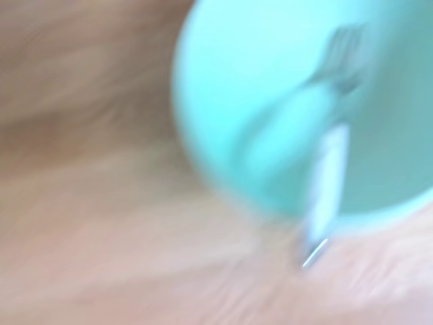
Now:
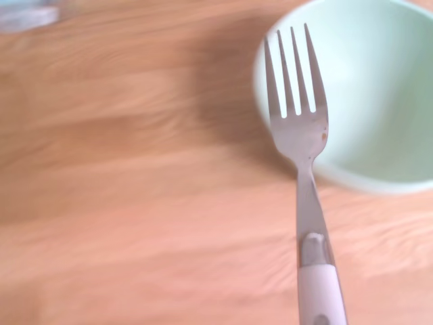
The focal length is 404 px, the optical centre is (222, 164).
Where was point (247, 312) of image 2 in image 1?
out of view
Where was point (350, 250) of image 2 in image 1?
[306, 279]
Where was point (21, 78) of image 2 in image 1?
out of view
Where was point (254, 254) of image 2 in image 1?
[191, 288]
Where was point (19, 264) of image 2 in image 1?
out of view
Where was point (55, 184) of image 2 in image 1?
out of view
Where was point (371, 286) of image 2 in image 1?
[331, 322]
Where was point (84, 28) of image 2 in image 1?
out of view
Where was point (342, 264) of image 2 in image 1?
[295, 296]
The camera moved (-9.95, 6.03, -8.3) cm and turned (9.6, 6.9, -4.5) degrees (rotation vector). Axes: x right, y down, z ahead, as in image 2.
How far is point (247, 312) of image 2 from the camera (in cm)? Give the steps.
In image 1: out of view, so can't triangulate
Estimated depth ≈ 35.7 cm
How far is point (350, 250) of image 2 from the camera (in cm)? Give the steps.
In image 1: (306, 279)
Lens distortion: small
With the camera's turn undone = (306, 279) rotated by (-9.6, -6.9, 4.5) degrees = (248, 359)
Parallax in y = 359 − 250 = 109 px
Pixels from centre = 359 − 164 = 195 px
Depth = (focal length × move down − pixels from centre × move ahead) / parallax = (404 × 6.03 − 195 × (-8.3)) / 109 = (2436.12 − (-1618.5)) / 109 = 4054.62 / 109 = 37.2 cm
